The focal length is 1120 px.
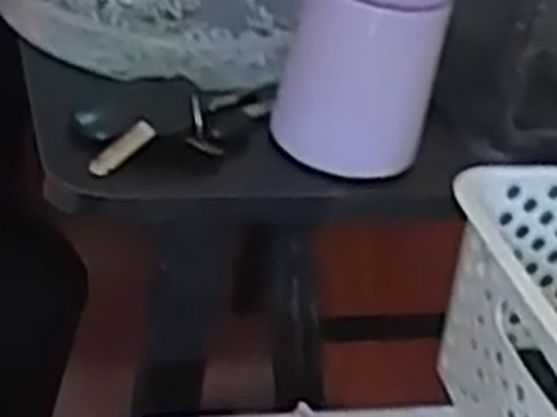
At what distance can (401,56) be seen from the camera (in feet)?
1.765

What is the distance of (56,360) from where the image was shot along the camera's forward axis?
97.2 centimetres

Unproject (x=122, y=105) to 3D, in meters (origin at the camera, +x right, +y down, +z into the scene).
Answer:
(-0.079, -0.053, 0.562)

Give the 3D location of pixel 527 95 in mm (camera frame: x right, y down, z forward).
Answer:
(130, -60, 606)

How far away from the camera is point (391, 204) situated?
560 millimetres

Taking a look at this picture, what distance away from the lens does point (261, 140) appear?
58.4cm

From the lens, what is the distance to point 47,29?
1.985ft

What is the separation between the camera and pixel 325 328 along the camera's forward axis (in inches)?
27.41

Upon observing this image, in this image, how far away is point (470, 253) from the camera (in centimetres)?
54.7

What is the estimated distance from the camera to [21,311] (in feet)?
3.102

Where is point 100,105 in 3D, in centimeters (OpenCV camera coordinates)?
(-9.1, -5.3, 56.6)

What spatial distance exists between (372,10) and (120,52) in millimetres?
151

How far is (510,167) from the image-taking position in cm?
57.0

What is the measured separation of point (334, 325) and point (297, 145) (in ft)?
0.529

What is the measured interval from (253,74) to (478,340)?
195 millimetres
